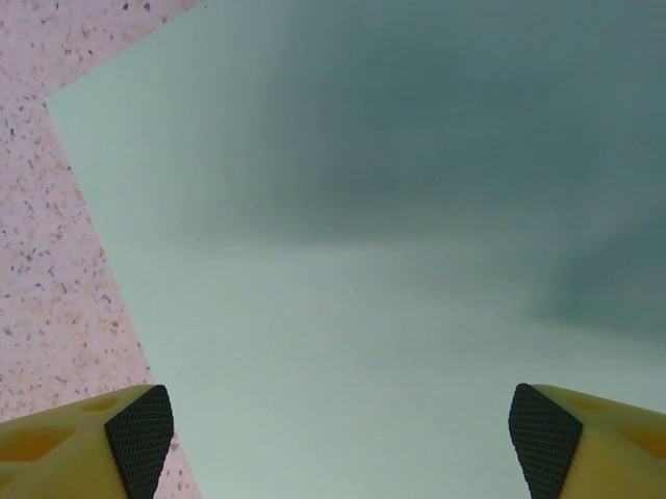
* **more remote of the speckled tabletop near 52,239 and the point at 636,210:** The speckled tabletop near 52,239
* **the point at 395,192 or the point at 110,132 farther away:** The point at 110,132
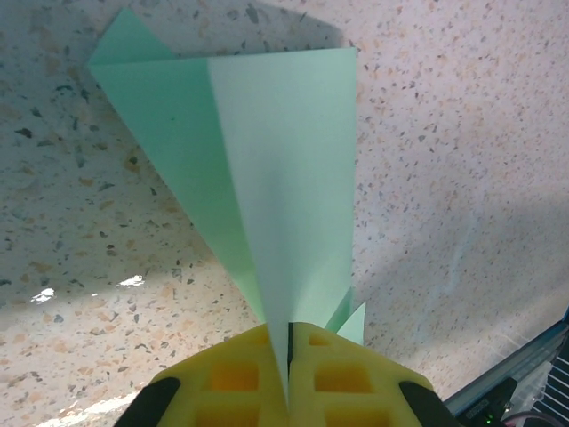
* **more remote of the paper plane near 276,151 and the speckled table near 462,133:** The speckled table
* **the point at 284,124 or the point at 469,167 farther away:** The point at 469,167
